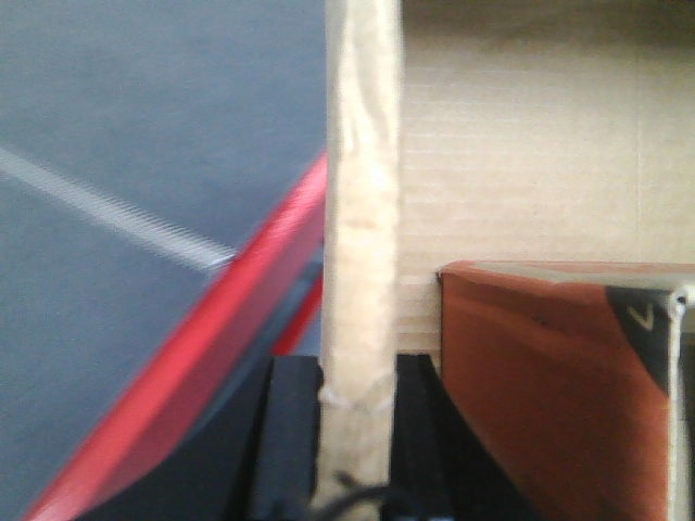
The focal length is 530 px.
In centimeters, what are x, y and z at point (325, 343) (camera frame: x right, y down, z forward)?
(-0.2, 1.9, 9.5)

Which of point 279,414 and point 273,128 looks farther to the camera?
point 273,128

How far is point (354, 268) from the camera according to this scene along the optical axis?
0.093 metres

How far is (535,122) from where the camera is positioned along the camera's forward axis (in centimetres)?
27.0

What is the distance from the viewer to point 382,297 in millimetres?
92

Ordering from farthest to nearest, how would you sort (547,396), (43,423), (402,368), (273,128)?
(273,128) → (43,423) → (547,396) → (402,368)

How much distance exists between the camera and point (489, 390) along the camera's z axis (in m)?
0.191

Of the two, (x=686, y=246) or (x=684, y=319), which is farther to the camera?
(x=686, y=246)

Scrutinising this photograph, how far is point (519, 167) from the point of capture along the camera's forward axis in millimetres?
269

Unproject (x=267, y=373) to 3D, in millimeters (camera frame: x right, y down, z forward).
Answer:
(-13, 26, 102)

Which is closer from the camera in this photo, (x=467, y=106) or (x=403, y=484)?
(x=403, y=484)

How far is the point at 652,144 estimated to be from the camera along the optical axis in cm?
27.8

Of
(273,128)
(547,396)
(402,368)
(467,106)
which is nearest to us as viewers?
(402,368)

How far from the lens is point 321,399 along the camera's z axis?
90 millimetres

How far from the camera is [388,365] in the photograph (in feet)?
0.298

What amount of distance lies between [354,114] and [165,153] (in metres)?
0.569

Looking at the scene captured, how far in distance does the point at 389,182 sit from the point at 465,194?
182 millimetres

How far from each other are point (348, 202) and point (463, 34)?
0.206 m

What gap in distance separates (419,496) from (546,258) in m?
0.215

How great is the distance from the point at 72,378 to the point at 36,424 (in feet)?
0.140

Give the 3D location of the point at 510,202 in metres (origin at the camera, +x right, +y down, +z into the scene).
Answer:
(0.088, -0.017, 0.267)

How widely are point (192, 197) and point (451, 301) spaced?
0.409 m

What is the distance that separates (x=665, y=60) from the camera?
0.283 metres
